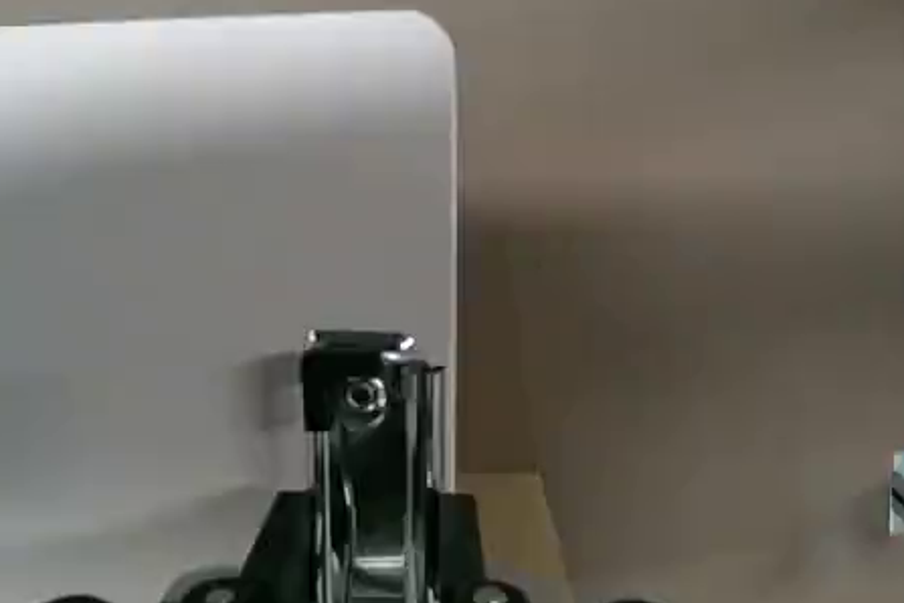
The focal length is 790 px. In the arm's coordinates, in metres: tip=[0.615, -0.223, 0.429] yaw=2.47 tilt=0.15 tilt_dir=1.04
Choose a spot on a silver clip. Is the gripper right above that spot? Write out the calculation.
Silver clip: pixel (365, 482)
Going straight down, the gripper lands at: (378, 534)
Gap right in the picture ~ -0.002 m
Gap up in the picture ~ 0.017 m
Picture right, in the arm's axes = (cos(yaw), sin(yaw)) = (cos(2.47), sin(2.47)) = (-0.783, 0.622)
Picture up, in the arm's axes = (-sin(yaw), cos(yaw)) = (-0.622, -0.783)
Move = gap right * picture right + gap up * picture up = -0.002 * (-0.783, 0.622) + 0.017 * (-0.622, -0.783) = (-0.009, -0.015) m
Target = tip + move = (0.615, -0.223) + (-0.009, -0.015) = (0.606, -0.238) m
Length of the move = sqrt((-0.009)**2 + (-0.015)**2) = 0.017 m
Lined up (within 0.02 m)? 0.017 < 0.02, so yes
